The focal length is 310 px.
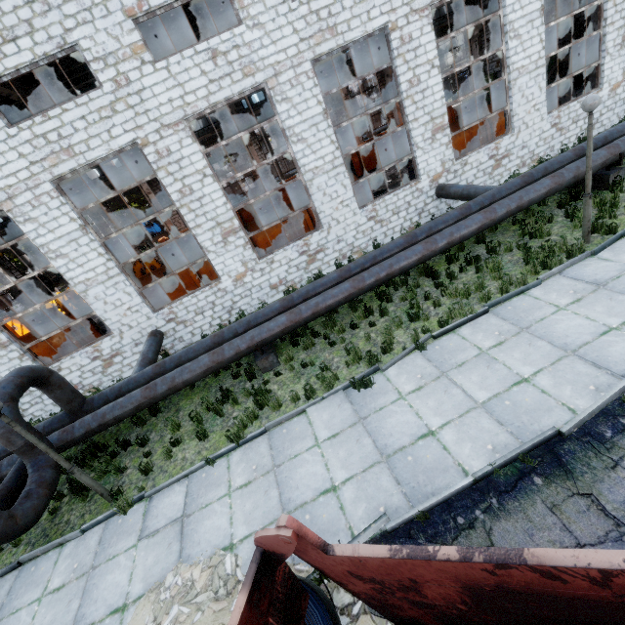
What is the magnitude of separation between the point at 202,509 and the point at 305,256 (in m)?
9.16

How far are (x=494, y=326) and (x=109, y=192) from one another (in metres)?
28.2

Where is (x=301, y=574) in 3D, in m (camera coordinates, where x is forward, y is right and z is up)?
(4.57, -0.16, -3.83)

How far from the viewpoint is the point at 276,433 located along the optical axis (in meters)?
7.07

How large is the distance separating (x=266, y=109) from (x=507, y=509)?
28.9m

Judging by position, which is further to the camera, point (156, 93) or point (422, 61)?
point (422, 61)

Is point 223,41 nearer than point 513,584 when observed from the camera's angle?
No

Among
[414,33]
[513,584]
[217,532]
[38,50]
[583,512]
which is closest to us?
[513,584]

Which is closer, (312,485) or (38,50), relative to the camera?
(312,485)

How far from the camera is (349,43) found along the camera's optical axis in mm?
10344

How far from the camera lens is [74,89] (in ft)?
54.6

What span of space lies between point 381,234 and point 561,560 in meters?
12.8

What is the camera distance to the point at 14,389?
7379 millimetres

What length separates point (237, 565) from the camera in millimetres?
5012

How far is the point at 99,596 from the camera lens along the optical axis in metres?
5.57

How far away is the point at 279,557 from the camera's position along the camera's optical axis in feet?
7.73

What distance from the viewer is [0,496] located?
23.1 feet

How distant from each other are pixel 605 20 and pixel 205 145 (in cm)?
2379

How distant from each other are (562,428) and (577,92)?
26164 millimetres

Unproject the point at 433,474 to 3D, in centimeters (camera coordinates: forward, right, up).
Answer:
(505, 195, -261)

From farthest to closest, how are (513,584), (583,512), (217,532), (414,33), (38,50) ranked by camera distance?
(414,33), (38,50), (217,532), (583,512), (513,584)

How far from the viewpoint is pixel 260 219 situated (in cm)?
1521

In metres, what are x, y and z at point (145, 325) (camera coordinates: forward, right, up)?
(12.04, -6.45, -0.51)
